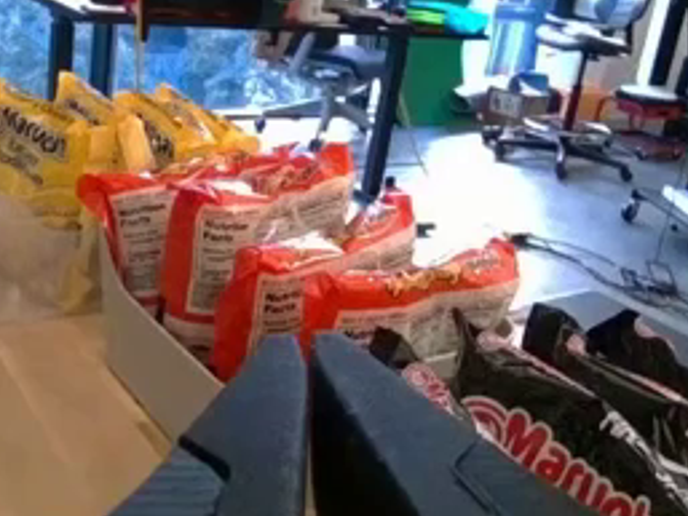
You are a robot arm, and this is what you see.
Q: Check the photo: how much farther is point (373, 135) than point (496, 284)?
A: Looks like 3.35 m.
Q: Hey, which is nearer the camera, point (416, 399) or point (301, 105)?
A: Point (416, 399) sits closer.
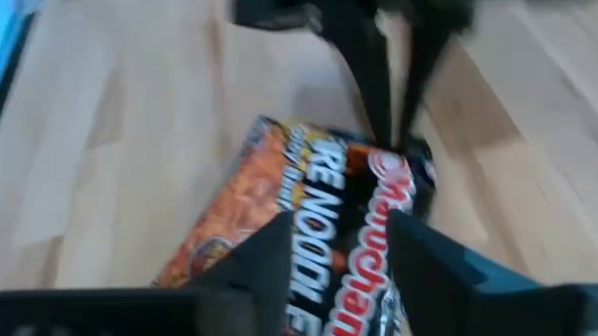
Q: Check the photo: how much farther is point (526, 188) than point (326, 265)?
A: Looks like 0.03 m.
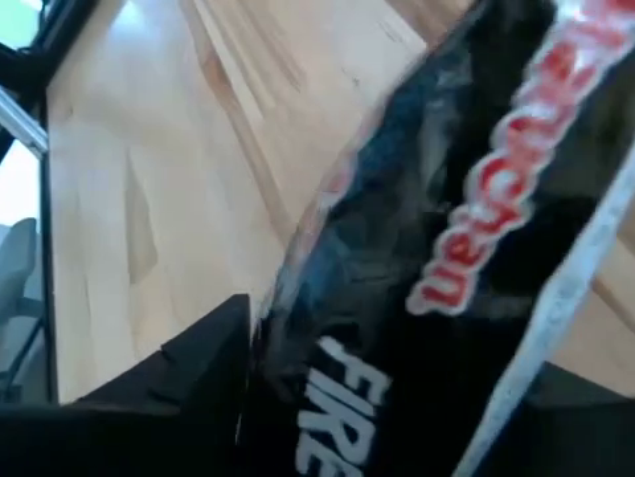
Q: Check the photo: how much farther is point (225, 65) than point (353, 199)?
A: Looks like 0.20 m.
